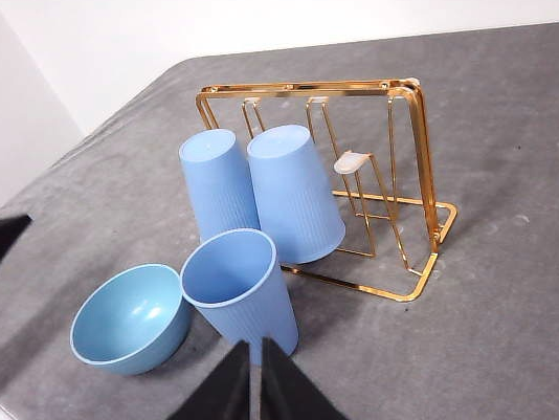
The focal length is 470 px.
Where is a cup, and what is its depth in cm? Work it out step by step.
Position in the image: (231, 281)
Opposite edges: (219, 234), (254, 363)
Apparent size = √((254 - 219)² + (363 - 234)²) = 134 px
Real size ≈ 11.8 cm
Distance = focal length · real size / apparent size = 470 · 11.8 / 134 = 41.4 cm
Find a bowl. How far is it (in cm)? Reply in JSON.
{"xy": [130, 327], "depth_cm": 50.4}
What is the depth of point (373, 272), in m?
0.46
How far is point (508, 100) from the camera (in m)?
0.57
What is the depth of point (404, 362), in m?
0.38
